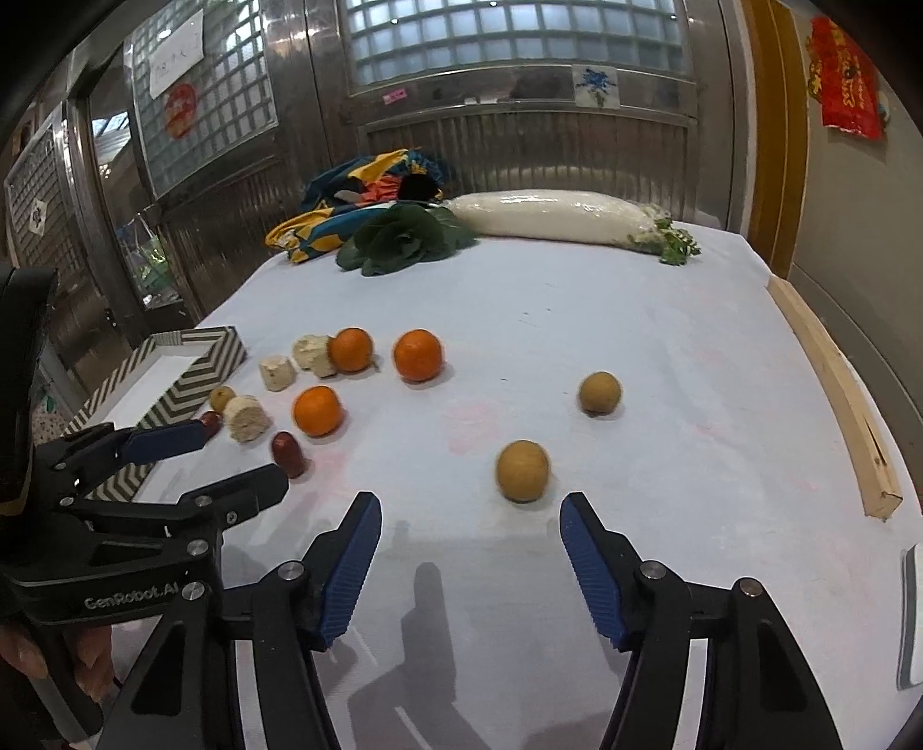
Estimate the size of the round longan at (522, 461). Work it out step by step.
Physical span ≈ 2.9 cm
Endpoints: (522, 439), (522, 503)
Apparent span = 503 − 439 = 64 px
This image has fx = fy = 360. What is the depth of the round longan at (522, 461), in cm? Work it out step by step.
Depth = focal length × physical span / apparent span = 360 × 2.9 / 64 = 16.3 cm
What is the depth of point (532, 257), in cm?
37.8
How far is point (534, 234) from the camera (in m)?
0.42
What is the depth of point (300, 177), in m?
0.61
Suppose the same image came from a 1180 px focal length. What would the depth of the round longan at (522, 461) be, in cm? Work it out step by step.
Depth = focal length × physical span / apparent span = 1180 × 2.9 / 64 = 53.5 cm
